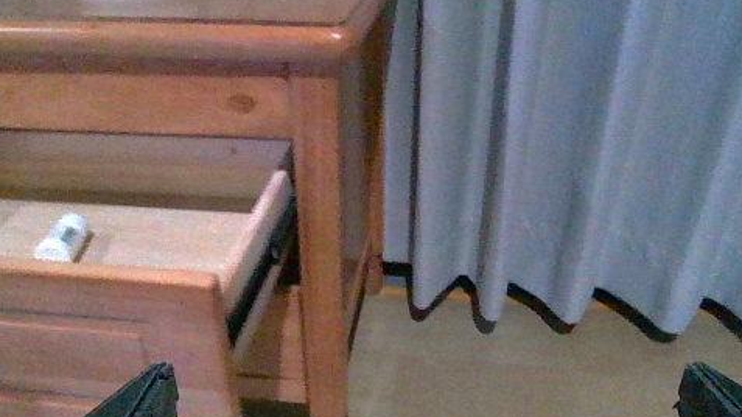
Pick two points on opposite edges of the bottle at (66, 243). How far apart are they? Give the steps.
Actual size ≈ 3.1 cm
Edge pixels: (49, 230), (80, 254)
Apparent size = √((80 − 49)² + (254 − 230)²) = 39 px
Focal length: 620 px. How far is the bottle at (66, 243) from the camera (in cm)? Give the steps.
Depth = focal length × actual size ÷ apparent size = 620 × 3.1 ÷ 39 = 49.3 cm
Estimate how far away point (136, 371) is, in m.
0.39
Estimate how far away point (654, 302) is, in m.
0.94
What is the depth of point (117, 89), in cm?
49.4
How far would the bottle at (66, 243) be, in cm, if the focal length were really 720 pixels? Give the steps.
Depth = focal length × actual size ÷ apparent size = 720 × 3.1 ÷ 39 = 57.2 cm
